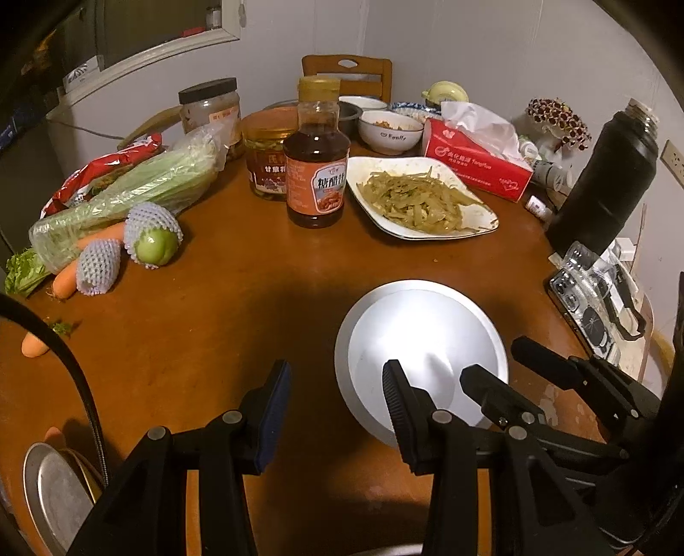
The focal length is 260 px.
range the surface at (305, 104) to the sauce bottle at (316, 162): 5 cm
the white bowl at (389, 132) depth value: 33 cm
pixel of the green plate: Not visible
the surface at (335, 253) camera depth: 25 cm
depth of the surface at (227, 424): 7 cm
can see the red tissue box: Yes
